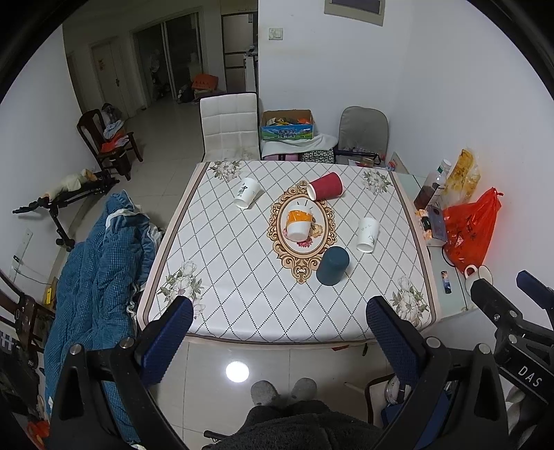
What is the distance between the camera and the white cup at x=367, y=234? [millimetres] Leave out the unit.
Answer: 586
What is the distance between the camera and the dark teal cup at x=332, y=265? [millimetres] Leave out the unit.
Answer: 482
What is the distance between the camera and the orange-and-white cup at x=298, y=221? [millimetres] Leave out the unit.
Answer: 600
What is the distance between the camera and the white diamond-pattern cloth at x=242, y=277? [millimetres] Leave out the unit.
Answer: 560
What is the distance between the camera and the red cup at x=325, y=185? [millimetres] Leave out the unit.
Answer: 689
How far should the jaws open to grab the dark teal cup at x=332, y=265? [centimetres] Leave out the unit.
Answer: 6.8
